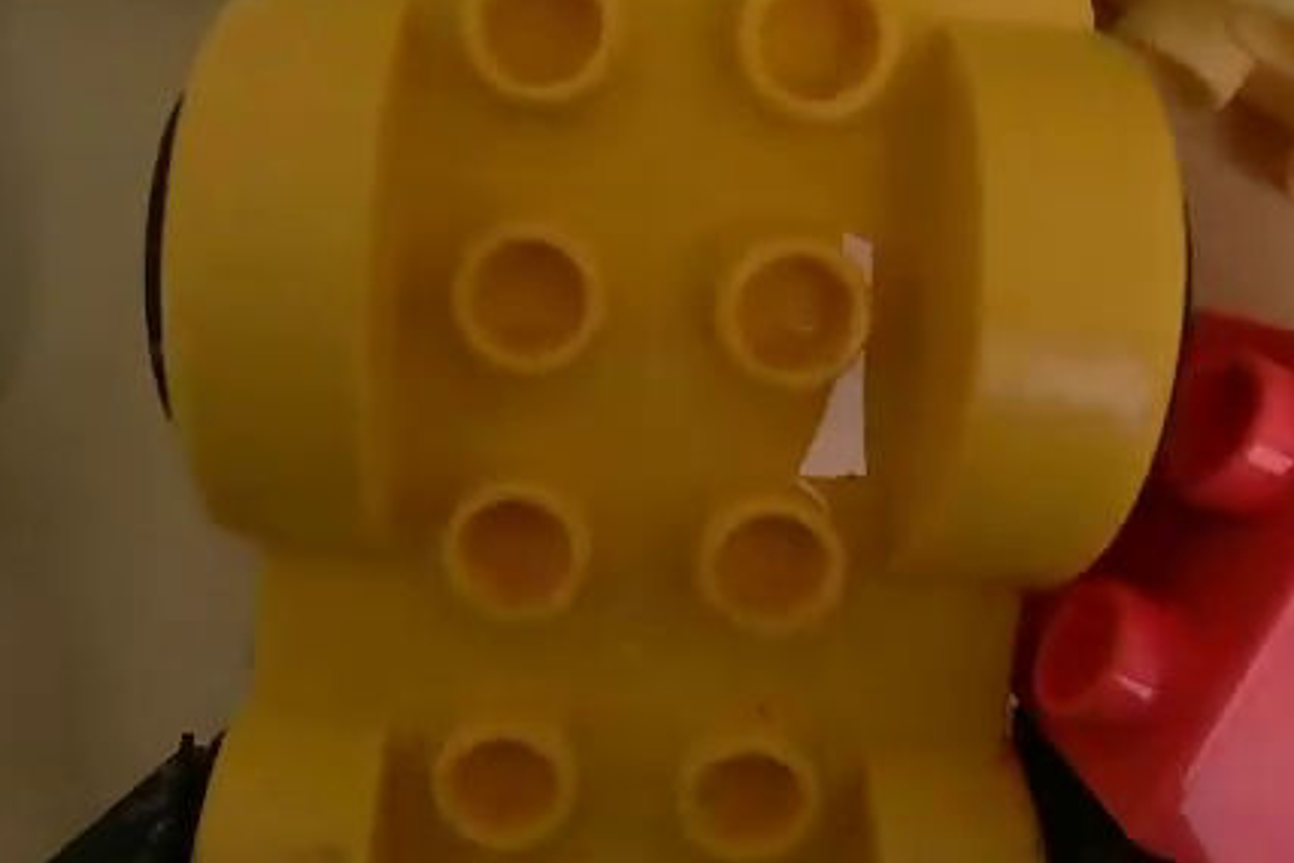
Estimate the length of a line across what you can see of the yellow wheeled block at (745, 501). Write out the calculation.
True span ≈ 5.3 cm
Opposite edges: (204, 501), (1134, 501)
Apparent span = 1134 - 204 = 930 px
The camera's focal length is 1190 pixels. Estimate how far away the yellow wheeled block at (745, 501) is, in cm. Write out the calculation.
Distance = focal length · true span / apparent span = 1190 · 5.3 / 930 = 6.8 cm
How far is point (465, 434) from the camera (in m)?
0.072
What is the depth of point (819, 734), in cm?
7.5
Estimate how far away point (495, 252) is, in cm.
6.8
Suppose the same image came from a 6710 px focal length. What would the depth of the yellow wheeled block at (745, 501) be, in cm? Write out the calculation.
Distance = focal length · true span / apparent span = 6710 · 5.3 / 930 = 38.2 cm
